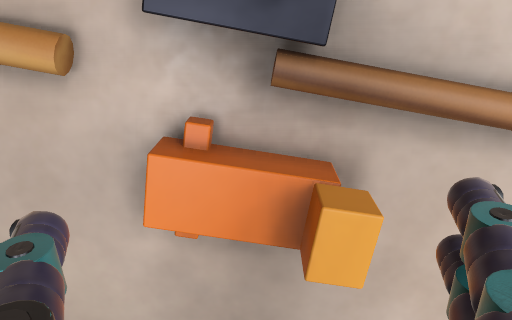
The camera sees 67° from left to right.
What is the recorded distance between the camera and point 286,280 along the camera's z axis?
35.7 centimetres

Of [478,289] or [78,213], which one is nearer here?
[478,289]

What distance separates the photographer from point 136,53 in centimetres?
29.0

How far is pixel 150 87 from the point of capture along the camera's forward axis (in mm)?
299

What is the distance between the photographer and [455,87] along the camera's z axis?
0.261 metres

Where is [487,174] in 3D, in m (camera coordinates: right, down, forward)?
(0.191, 0.012, 0.317)

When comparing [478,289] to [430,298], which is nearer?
[478,289]

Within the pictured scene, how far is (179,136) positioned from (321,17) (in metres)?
0.144

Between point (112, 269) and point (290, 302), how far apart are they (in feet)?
0.558

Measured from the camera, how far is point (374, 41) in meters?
0.283

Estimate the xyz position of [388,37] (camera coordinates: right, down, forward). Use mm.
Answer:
(97, -90, 282)

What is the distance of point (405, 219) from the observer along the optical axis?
1.091 ft

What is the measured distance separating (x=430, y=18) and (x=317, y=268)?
0.195 metres

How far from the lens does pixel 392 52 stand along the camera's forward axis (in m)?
0.286

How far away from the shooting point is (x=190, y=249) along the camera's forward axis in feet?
1.143

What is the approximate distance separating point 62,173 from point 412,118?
291 mm

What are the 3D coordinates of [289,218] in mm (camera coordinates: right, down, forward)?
(25, 43, 284)

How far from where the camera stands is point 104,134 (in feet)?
1.027

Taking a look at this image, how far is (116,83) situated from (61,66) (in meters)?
0.039

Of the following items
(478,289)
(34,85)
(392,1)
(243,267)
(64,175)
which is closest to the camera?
(478,289)

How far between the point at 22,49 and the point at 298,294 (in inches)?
11.86

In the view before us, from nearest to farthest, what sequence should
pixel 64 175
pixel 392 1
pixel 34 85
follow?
pixel 392 1, pixel 34 85, pixel 64 175

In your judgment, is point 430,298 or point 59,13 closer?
point 59,13
